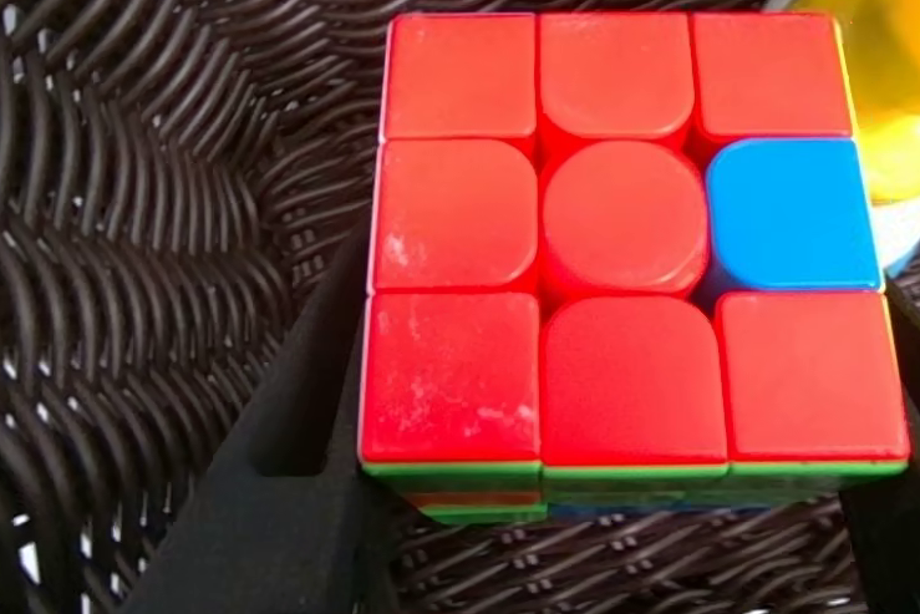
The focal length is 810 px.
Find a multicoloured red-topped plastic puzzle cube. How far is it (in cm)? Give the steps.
Position in the image: (634, 360)
Edge pixels: (370, 269), (877, 263)
Span in the image = √((877 − 370)² + (269 − 263)²) = 507 px
True span ≈ 5.7 cm
Distance = focal length × true span / span in the image = 810 × 5.7 / 507 = 9.1 cm
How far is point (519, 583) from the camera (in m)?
0.17
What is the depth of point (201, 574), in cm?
7.4
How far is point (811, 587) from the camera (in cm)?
16.6
